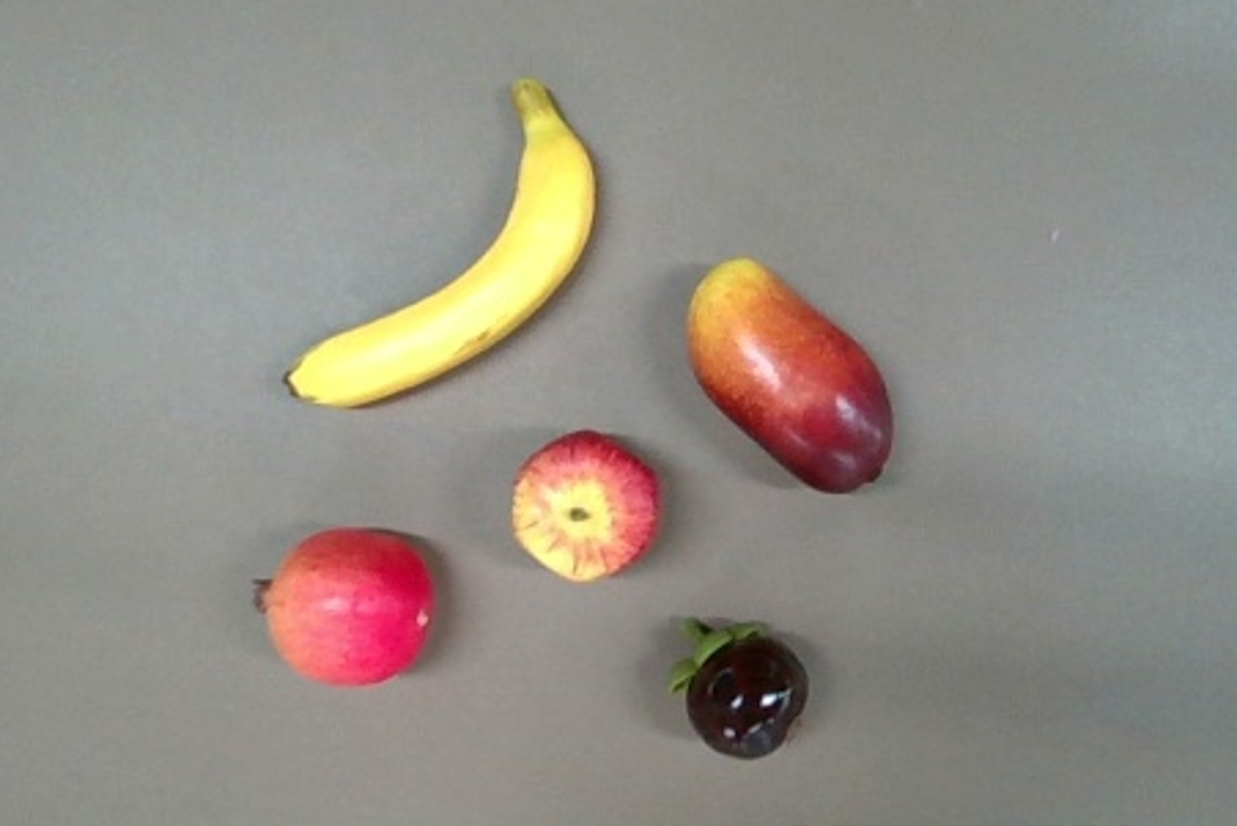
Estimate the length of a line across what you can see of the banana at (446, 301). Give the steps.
Real span ≈ 16.3 cm
Opposite edges: (365, 404), (578, 135)
Apparent span = √((578 − 365)² + (404 − 135)²) = 343 px
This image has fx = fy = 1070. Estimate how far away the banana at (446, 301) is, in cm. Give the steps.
Depth = focal length × real span / apparent span = 1070 × 16.3 / 343 = 50.8 cm
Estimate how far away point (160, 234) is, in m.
0.543
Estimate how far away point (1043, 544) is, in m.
0.529
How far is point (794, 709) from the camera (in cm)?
50.5
